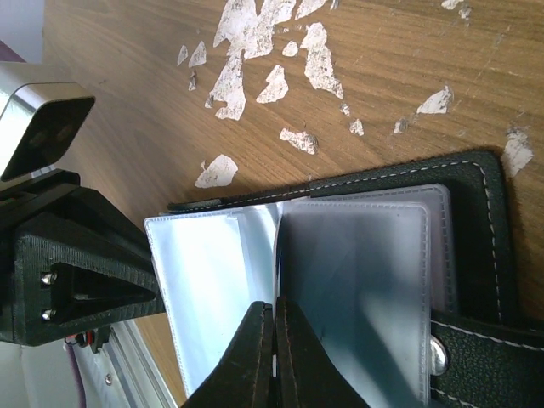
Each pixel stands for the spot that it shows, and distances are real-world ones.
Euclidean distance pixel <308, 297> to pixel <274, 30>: 0.10 m
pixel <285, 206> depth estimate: 0.12 m
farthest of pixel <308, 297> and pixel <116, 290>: pixel <116, 290>
